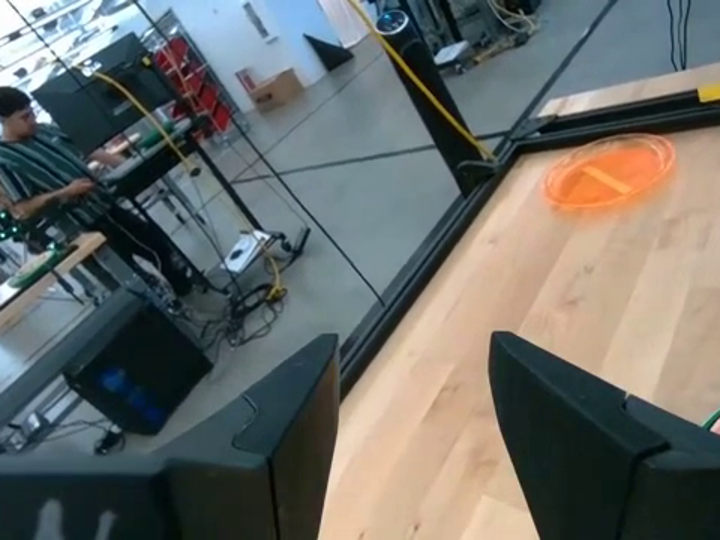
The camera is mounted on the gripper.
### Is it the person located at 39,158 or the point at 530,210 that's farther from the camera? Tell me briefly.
The person located at 39,158 is deeper.

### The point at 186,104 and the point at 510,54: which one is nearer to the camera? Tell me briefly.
The point at 186,104 is closer.

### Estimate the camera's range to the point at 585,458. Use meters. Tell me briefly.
Roughly 0.07 meters from the viewpoint.

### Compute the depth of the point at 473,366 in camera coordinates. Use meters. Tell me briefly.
About 0.50 meters from the camera.

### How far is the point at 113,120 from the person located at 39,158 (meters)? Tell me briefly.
Roughly 0.43 meters.

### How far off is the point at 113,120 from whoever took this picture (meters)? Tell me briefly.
2.44 meters or so.

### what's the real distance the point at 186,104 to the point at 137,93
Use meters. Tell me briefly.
~0.26 meters

